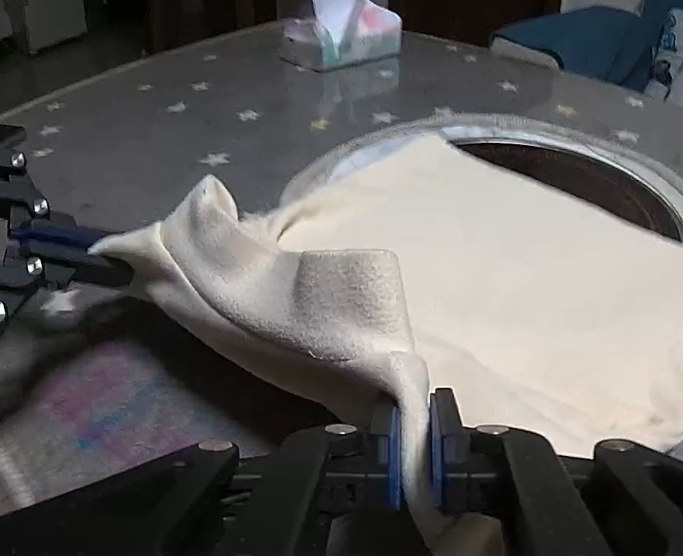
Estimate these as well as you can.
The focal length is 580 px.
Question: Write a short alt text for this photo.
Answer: Two black grippers hold a piece of cream fabric over a grey tabletop.

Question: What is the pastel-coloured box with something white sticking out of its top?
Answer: A tissue box

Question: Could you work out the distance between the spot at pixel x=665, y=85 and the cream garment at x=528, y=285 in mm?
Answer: approx. 1447 mm

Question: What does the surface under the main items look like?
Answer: It is a grey tabletop with a pattern of scattered, mostly white stars.

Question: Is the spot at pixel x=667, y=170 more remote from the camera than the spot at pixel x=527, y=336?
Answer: yes

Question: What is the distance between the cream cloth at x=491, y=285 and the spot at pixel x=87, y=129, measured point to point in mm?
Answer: approx. 446 mm

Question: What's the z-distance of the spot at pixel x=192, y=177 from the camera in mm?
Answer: approx. 440 mm

